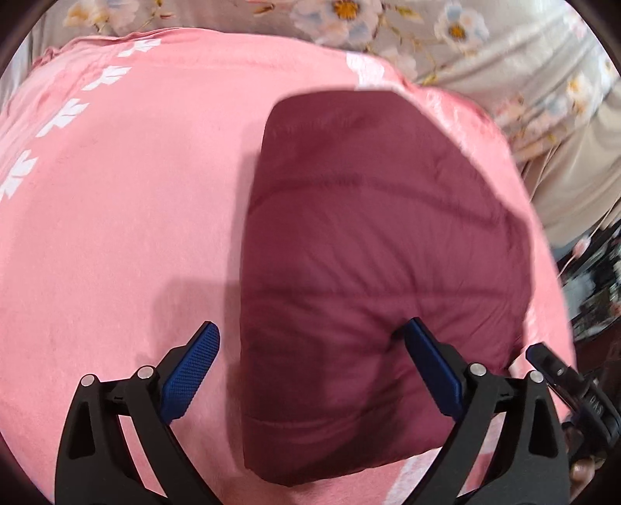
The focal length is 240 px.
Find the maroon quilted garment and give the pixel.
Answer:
(373,272)

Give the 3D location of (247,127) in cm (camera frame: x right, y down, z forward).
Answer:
(-7.4, -14.5, 24.7)

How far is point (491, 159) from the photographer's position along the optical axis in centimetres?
47.2

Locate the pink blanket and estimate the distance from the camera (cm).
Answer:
[117,233], 14.5 cm

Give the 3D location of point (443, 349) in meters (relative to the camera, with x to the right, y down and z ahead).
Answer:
(0.048, 0.036, 0.072)

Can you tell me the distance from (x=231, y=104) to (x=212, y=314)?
0.275m

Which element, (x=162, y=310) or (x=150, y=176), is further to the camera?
(x=150, y=176)

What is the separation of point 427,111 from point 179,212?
2.075ft

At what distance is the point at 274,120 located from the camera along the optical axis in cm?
16.7

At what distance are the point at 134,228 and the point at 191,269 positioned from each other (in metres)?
0.064

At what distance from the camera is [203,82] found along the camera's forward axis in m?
0.291

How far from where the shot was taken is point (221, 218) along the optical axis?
178mm

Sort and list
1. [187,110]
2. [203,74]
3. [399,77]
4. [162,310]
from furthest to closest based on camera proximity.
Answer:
1. [399,77]
2. [203,74]
3. [187,110]
4. [162,310]

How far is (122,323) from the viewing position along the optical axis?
0.396ft

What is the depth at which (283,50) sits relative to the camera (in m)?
0.382

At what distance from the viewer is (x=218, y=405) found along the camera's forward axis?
114 mm

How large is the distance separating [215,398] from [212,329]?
2.08 inches

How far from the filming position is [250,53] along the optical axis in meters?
0.363

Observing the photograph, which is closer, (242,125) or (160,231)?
(160,231)
